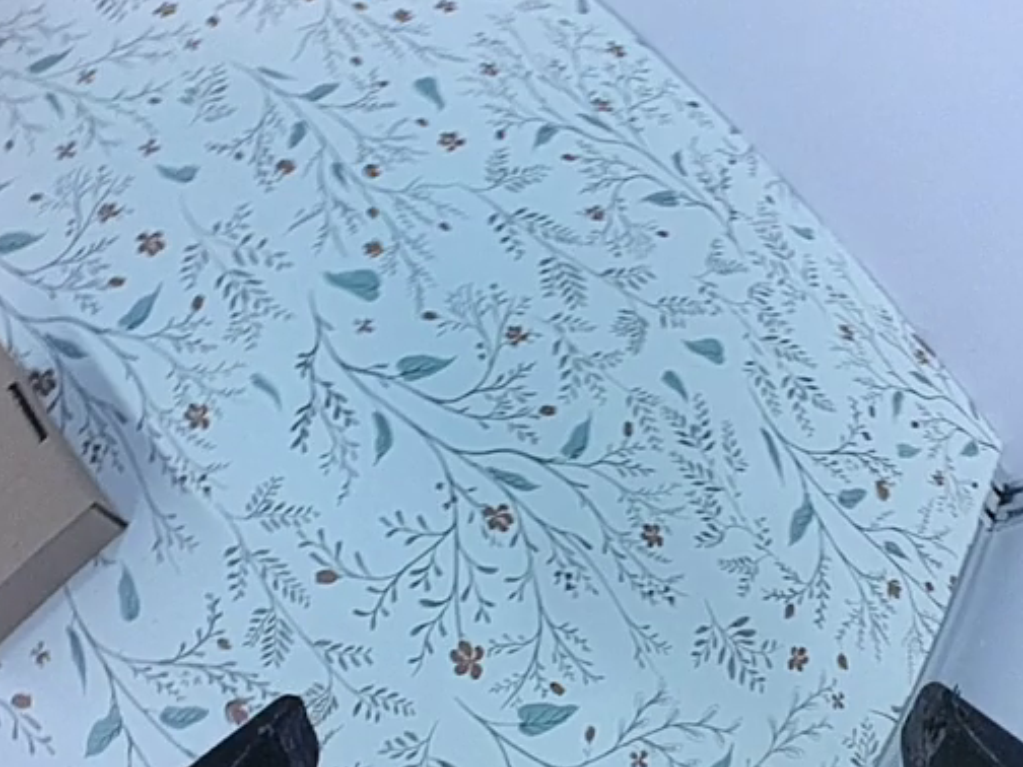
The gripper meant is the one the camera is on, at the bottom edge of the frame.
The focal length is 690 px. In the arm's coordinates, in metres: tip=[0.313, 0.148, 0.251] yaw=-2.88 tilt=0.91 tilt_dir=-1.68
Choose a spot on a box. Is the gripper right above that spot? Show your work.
Box: at (33, 518)
Going straight down, the gripper lands at: (393, 681)
Gap right in the image ≈ -0.161 m
Gap up in the image ≈ 0.046 m
Image right, in the arm's axes = (cos(yaw), sin(yaw)) = (cos(-2.88), sin(-2.88)) = (-0.966, -0.259)
Image up, in the arm's axes = (-sin(yaw), cos(yaw)) = (0.259, -0.966)
Move = gap right × image right + gap up × image up = -0.161 × (-0.966, -0.259) + 0.046 × (0.259, -0.966) = (0.167, -0.003) m
New position = tip + move = (0.313, 0.148) + (0.167, -0.003) = (0.480, 0.145) m
Length of the move = √(0.167² + (-0.003)²) = 0.167 m
Lined up (within 0.02 m)? 0.167 ≥ 0.02, so no
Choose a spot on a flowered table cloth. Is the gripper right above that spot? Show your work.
Flowered table cloth: at (514, 439)
Going straight down, the gripper lands at: (393, 681)
Gap right in the image ≈ 0.060 m
Gap up in the image ≈ 0.130 m
Image right, in the arm's axes = (cos(yaw), sin(yaw)) = (cos(-2.88), sin(-2.88)) = (-0.966, -0.259)
Image up, in the arm's axes = (-sin(yaw), cos(yaw)) = (0.259, -0.966)
Move = gap right × image right + gap up × image up = 0.060 × (-0.966, -0.259) + 0.130 × (0.259, -0.966) = (-0.024, -0.141) m
New position = tip + move = (0.313, 0.148) + (-0.024, -0.141) = (0.289, 0.007) m
Length of the move = √((-0.024)² + (-0.141)²) = 0.143 m
Lined up (within 0.02 m)? 0.143 ≥ 0.02, so no
